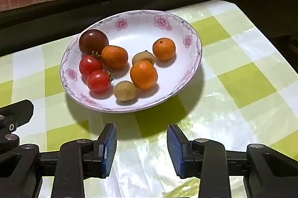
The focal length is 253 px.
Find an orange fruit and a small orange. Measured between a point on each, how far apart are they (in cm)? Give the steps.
Orange fruit: at (114, 57), depth: about 32.2 cm
Small orange: at (164, 49), depth: about 32.3 cm
Offset in the image plane: about 6.4 cm
Depth offset = 32.3 - 32.2 = 0.1 cm
Straight-line distance = sqrt(offset in the image plane^2 + depth offset^2) = sqrt(6.4^2 + 0.1^2) = 6.4 cm
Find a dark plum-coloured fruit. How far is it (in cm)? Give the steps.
Location: (92, 41)
Opposite edges: (82, 53), (102, 31)
Size in the image = sqrt((102 - 82)^2 + (53 - 31)^2) = 30 px
Real size: about 4.1 cm
Distance = focal length * real size / size in the image = 253 * 4.1 / 30 = 34.6 cm
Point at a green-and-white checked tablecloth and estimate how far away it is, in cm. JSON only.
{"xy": [243, 87], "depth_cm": 29.1}
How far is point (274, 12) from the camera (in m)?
0.466
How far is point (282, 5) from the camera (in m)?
0.460
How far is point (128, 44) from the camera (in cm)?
37.3
